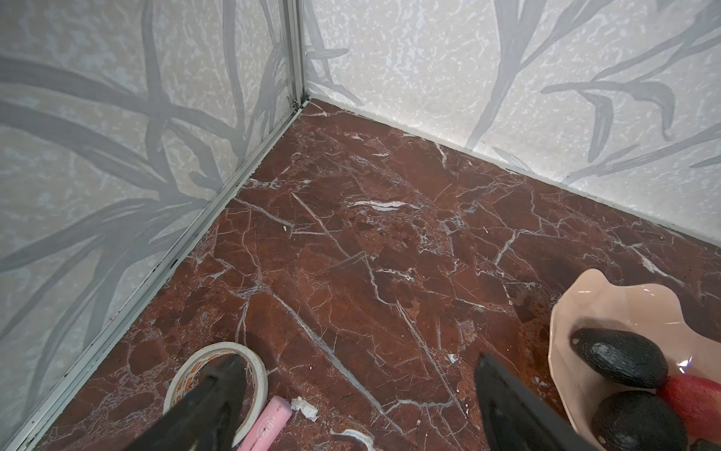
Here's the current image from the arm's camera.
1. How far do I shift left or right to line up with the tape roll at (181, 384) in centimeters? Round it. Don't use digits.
Left by eighteen centimetres
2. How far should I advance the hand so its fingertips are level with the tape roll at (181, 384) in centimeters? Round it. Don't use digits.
Ten centimetres
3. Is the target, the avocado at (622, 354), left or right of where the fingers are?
Right
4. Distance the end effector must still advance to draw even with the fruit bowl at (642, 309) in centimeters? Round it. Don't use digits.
Eighteen centimetres
